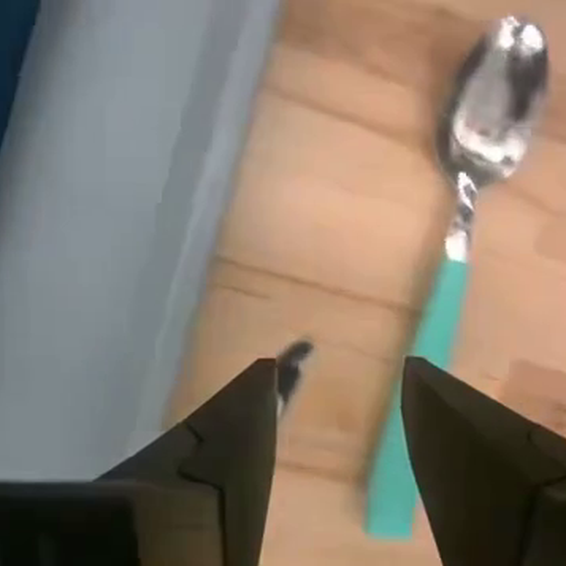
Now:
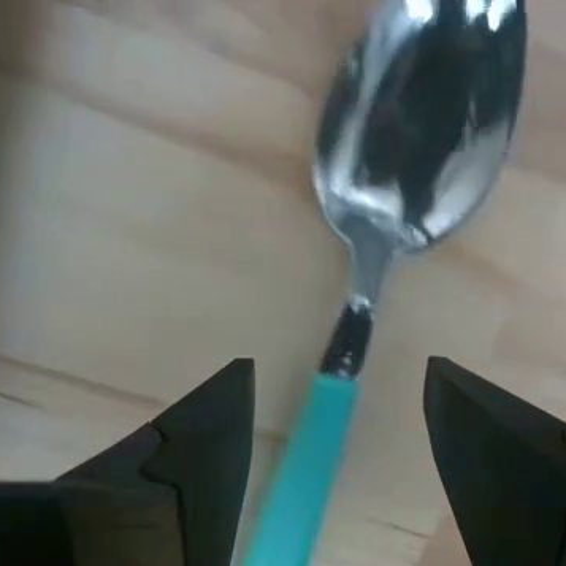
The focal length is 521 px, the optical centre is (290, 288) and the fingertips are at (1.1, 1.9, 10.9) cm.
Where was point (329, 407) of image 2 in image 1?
[454, 280]
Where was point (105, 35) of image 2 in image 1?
[316, 65]
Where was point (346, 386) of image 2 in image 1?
[461, 268]
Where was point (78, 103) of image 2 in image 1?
[299, 105]
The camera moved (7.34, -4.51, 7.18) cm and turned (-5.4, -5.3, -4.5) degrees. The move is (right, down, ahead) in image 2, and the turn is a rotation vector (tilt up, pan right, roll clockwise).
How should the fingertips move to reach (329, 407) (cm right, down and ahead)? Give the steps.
Same point in image 1: (454, 280)
Lens distortion: small
Without the rotation = (454, 280) rotated by (5.4, 5.3, 4.5) degrees = (512, 245)
Parallax in x = 512 - 329 = 183 px
Pixels from centre = 512 - 290 = 222 px
Depth = (focal length * move right - pixels from centre * move ahead) / parallax = (521 * 7.34 - 222 * 7.18) / 183 = (3824.14 - 1593.96) / 183 = 2230.18 / 183 = 12.2 cm
Right of the camera = (x - centre x) * depth / focal length = (329 - 290) * 12.2 / 521 = 0.9 cm
Down from the camera = (y - centre y) * depth / focal length = (407 - 288) * 12.2 / 521 = 2.8 cm
Offset = (right, down, depth) - fingertips = (0.9, 2.8, 12.2) - (1.1, 1.9, 10.9) = (-0.2, 0.9, 1.3) cm
If I closed now, would that point be between the fingertips? maybe
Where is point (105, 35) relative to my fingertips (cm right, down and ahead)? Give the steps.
Same point in image 1: (316, 65)
Lens distortion: small
Without the rotation = (316, 65) rotated by (5.4, 5.3, 4.5) degrees = (388, 6)
Parallax in x = 388 - 105 = 283 px
Pixels from centre = 388 - 290 = 98 px
Depth = (focal length * move right - pixels from centre * move ahead) / parallax = (521 * 7.34 - 98 * 7.18) / 283 = (3824.14 - 703.64) / 283 = 3120.5 / 283 = 11.0 cm
Right of the camera = (x - centre x) * depth / focal length = (105 - 290) * 11.0 / 521 = -3.9 cm
Down from the camera = (y - centre y) * depth / focal length = (35 - 288) * 11.0 / 521 = -5.3 cm
Offset = (right, down, depth) - fingertips = (-3.9, -5.3, 11.0) - (1.1, 1.9, 10.9) = (-5.0, -7.2, 0.1) cm
If I closed now, would that point be between the fingertips? no
